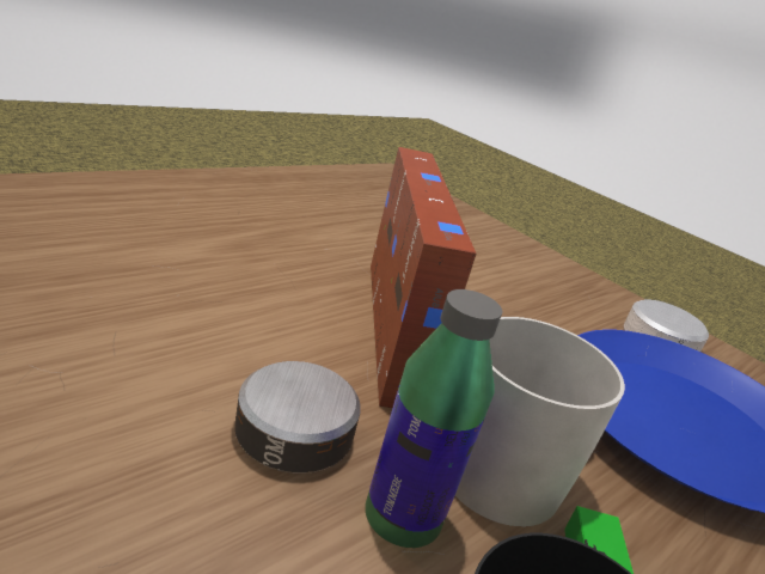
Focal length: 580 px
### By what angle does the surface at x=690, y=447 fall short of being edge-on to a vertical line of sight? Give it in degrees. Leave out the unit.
90

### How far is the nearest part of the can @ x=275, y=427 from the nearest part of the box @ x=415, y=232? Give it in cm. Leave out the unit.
3.4

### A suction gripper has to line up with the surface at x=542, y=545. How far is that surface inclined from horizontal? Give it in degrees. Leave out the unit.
90

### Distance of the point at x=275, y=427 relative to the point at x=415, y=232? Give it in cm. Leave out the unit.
17.4

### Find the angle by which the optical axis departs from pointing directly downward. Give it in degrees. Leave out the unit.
63

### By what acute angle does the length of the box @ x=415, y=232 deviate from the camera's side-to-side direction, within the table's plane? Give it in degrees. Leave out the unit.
87

